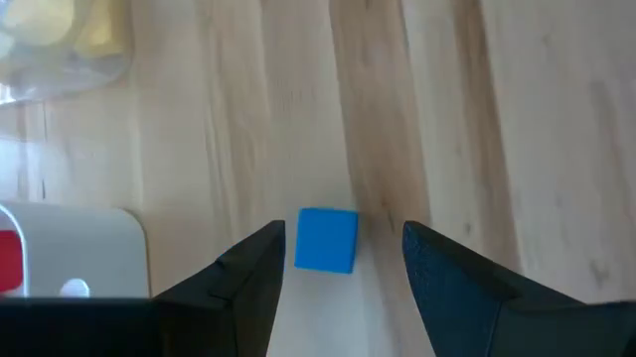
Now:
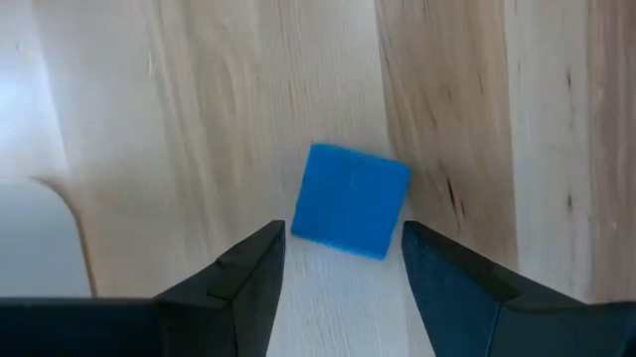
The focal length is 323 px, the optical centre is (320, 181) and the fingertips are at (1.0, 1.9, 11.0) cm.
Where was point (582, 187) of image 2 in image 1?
[475, 218]
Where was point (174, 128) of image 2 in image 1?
[215, 174]
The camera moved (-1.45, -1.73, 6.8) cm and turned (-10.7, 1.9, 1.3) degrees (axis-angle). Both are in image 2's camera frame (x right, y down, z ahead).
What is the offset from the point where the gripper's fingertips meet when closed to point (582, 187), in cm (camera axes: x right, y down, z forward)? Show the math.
In image 1: (475, 218)
Lens distortion: small
Corrected for the turn = (475, 218) rotated by (10.7, -1.9, -1.3) degrees = (462, 154)
Disparity in x = 462 - 582 = -120 px
Pixels from centre = 462 - 320 = 142 px
Depth = (focal length * move right - pixels from centre * move ahead) / disparity = (323 * (-1.45) - 142 * 6.8) / (-120) = (-468.35 - 965.6) / (-120) = -1433.95 / (-120) = 11.9 cm
Right of the camera = (x - centre x) * depth / focal length = (582 - 320) * 11.9 / 323 = 9.7 cm
Down from the camera = (y - centre y) * depth / focal length = (187 - 181) * 11.9 / 323 = 0.2 cm
From the fingertips = (right, down, depth) - fingertips = (9.7, 0.2, 11.9) - (1.0, 1.9, 11.0) = (8.7, -1.7, 0.9) cm
If I closed now, would that point be between the fingertips? no
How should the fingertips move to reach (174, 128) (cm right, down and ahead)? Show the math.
In image 1: (215, 174)
Lens distortion: small
Corrected for the turn = (215, 174) rotated by (10.7, -1.9, -1.3) degrees = (200, 115)
Disparity in x = 200 - 174 = 26 px
Pixels from centre = 200 - 320 = -120 px
Depth = (focal length * move right - pixels from centre * move ahead) / disparity = (323 * (-1.45) - (-120) * 6.8) / 26 = (-468.35 - (-816)) / 26 = 347.65 / 26 = 13.4 cm
Right of the camera = (x - centre x) * depth / focal length = (174 - 320) * 13.4 / 323 = -6.1 cm
Down from the camera = (y - centre y) * depth / focal length = (128 - 181) * 13.4 / 323 = -2.2 cm
From the fingertips = (right, down, depth) - fingertips = (-6.1, -2.2, 13.4) - (1.0, 1.9, 11.0) = (-7.1, -4.1, 2.4) cm
If I closed now, would that point be between the fingertips? no
